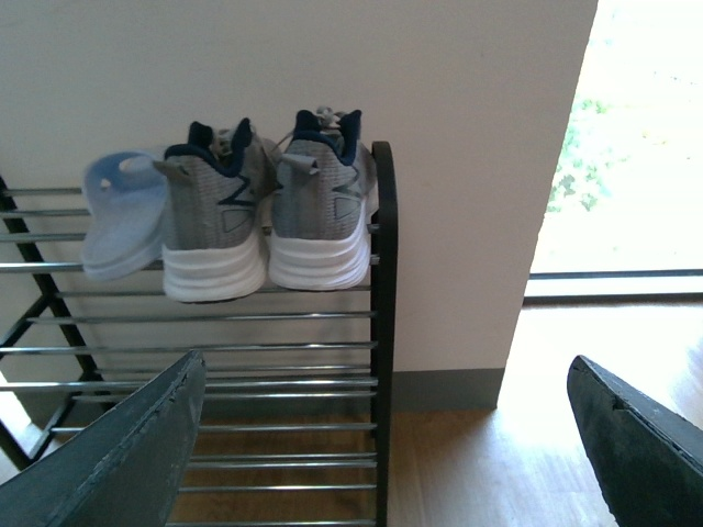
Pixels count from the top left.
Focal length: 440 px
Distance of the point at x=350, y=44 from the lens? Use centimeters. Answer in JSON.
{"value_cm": 49.0}
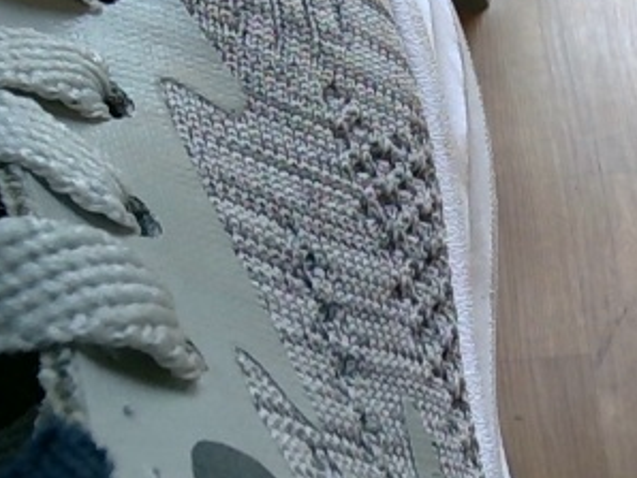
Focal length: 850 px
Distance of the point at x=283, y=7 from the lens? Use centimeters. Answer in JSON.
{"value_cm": 9.8}
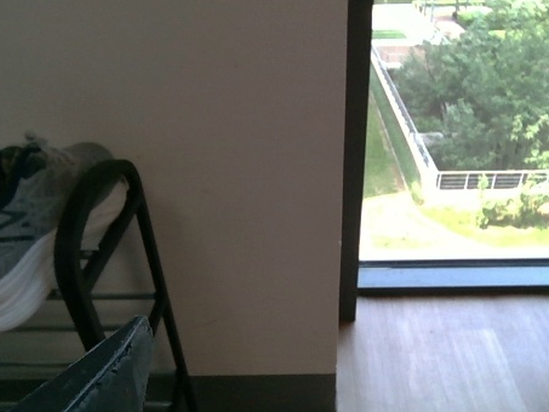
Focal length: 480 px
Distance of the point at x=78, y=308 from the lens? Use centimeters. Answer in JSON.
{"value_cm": 37.7}
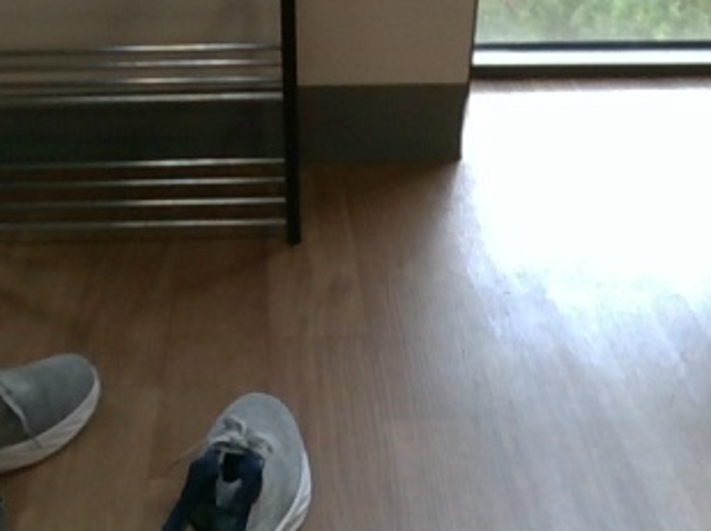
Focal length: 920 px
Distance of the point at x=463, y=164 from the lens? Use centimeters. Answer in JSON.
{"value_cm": 138.4}
